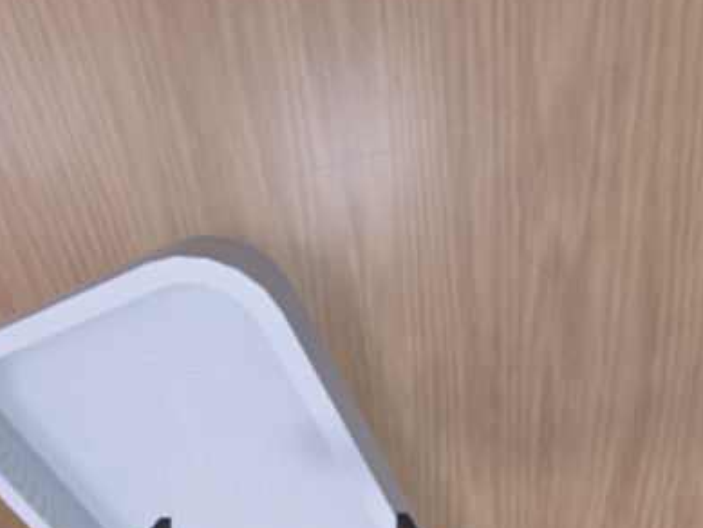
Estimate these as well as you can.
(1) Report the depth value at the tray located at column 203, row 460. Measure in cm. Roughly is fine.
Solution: approx. 17cm
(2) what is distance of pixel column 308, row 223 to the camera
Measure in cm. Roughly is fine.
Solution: approx. 14cm
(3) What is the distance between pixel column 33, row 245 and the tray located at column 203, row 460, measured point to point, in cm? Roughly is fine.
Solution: approx. 9cm
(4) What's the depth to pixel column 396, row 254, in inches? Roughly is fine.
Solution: approx. 6in
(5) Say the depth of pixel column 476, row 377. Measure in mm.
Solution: approx. 155mm
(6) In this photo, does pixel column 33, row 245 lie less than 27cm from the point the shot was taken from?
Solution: yes
